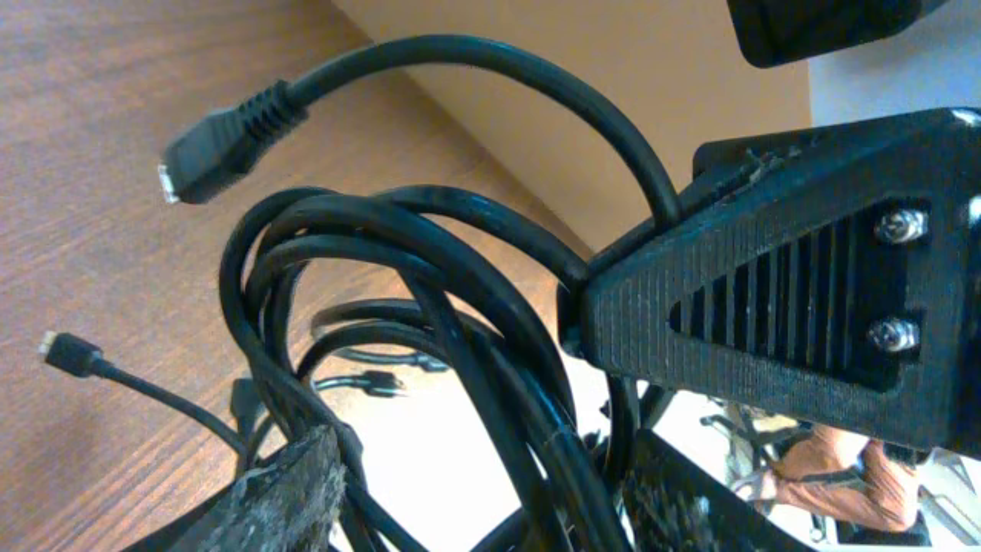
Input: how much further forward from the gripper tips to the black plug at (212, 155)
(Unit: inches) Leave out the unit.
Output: 1.2
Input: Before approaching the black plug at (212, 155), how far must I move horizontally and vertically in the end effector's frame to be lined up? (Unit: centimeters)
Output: left by 5.7 / up by 5.0
